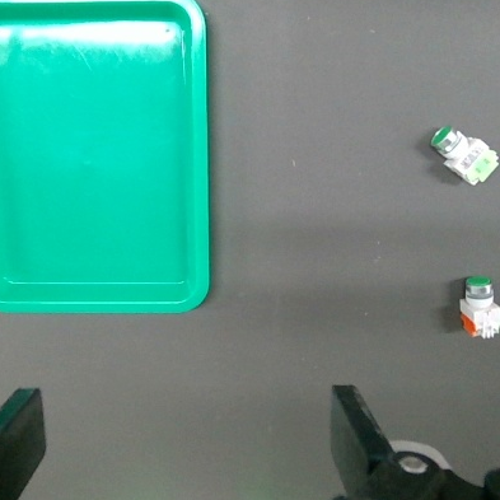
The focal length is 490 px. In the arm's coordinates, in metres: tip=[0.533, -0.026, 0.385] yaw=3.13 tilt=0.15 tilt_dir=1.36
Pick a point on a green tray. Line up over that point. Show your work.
Green tray: pixel (70, 152)
Going straight down, the gripper lands at: (220, 208)
Gap right in the image ≈ -0.161 m
Gap up in the image ≈ 0.065 m
Image right, in the arm's axes = (cos(yaw), sin(yaw)) = (cos(3.13), sin(3.13)) = (-1.000, 0.012)
Image up, in the arm's axes = (-sin(yaw), cos(yaw)) = (-0.012, -1.000)
Move = gap right * image right + gap up * image up = -0.161 * (-1.000, 0.012) + 0.065 * (-0.012, -1.000) = (0.160, -0.067) m
New position = tip + move = (0.533, -0.026) + (0.160, -0.067) = (0.693, -0.093) m
Distance to move = sqrt(0.160^2 + (-0.067)^2) = 0.173 m
Lined up before the move (within 0.02 m)? 0.173 >= 0.02, so no
